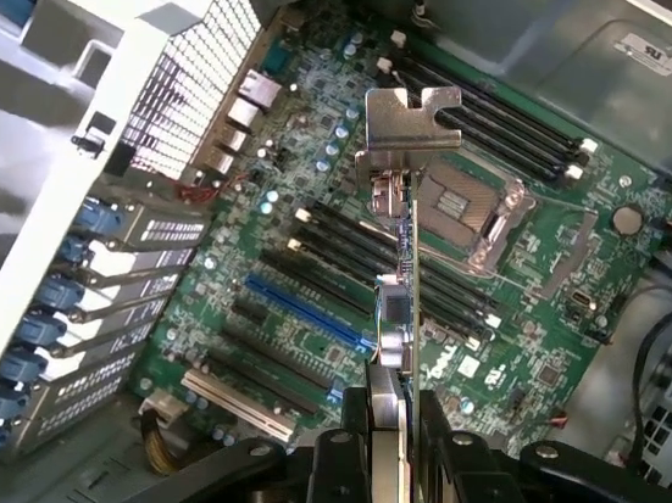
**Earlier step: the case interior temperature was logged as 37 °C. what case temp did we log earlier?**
The logged case interior temperature was 37 °C.

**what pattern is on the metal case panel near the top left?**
Grid of small vent holes

**Depth reading at point x=481, y=355, in millimetres? Return JSON.**
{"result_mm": 335}

**Could you check which is nearer to the camera, point x=232, y=22 or the gpu located at x=396, y=324? Return JSON.**
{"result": "gpu located at x=396, y=324"}

**How far is point x=46, y=167 from where the picture was taken, in millimetres? Return JSON.**
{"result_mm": 370}

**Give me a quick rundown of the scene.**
Looking down into an open computer case with a green motherboard inside. A black gripper holds a circuit card edge-on, its metal bracket pointing toward the top of the image, above the board. Long slots, a CPU socket and a row of rear slot covers with blue clips are visible around it.

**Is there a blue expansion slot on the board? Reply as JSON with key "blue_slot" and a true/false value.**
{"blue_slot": true}

**Work out how far the socket located at x=465, y=208 is from the camera's viewpoint. Measure in millimetres. Return JSON.**
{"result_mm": 333}

